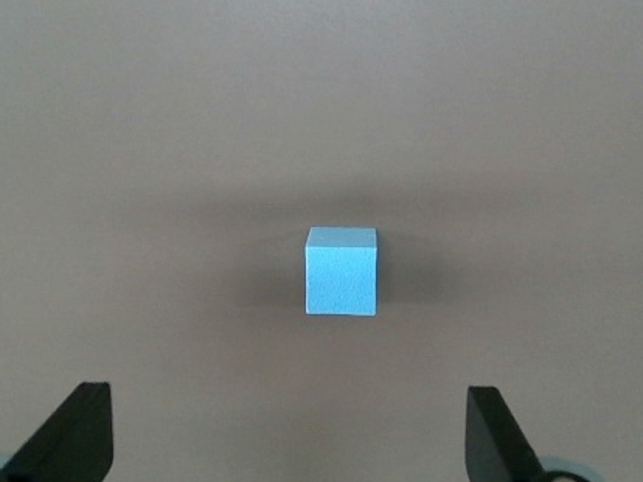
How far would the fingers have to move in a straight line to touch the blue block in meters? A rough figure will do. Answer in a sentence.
The gap from the gripper tips to the blue block is around 0.34 m.
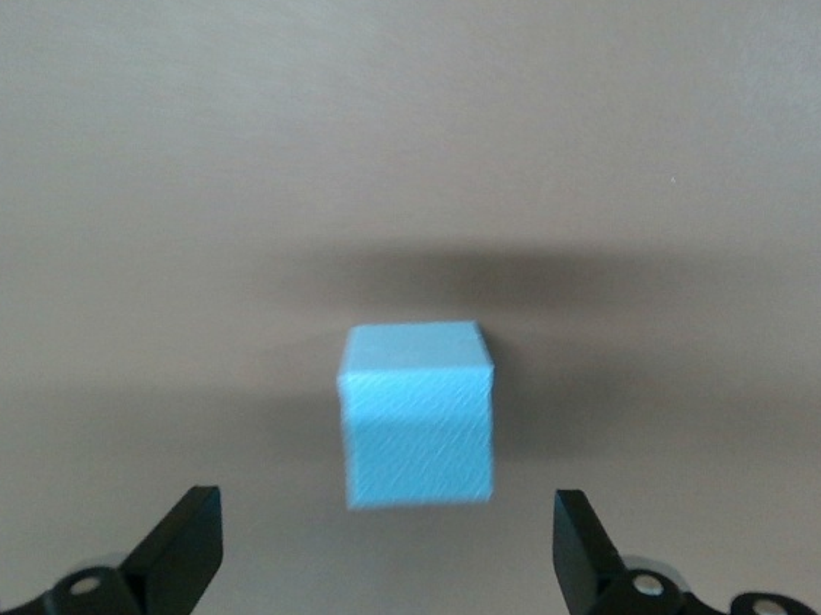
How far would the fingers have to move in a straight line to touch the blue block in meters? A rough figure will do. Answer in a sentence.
The gap from the gripper tips to the blue block is around 0.06 m.
